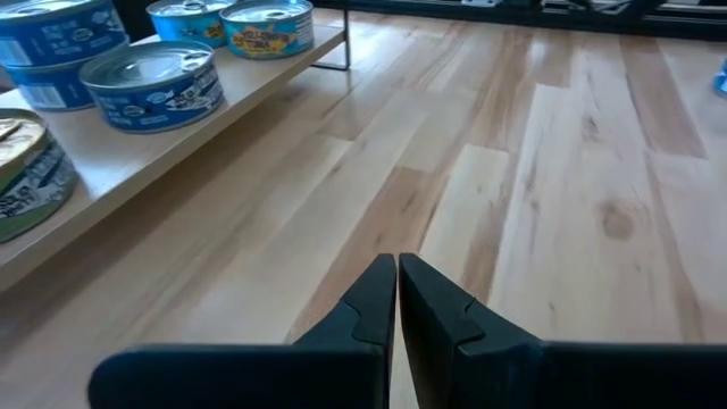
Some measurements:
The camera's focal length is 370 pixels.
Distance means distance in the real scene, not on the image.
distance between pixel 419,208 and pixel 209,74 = 17.2 cm
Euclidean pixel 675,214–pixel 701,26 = 40.0 cm
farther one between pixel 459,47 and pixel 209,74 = pixel 459,47
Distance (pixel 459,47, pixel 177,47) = 34.2 cm
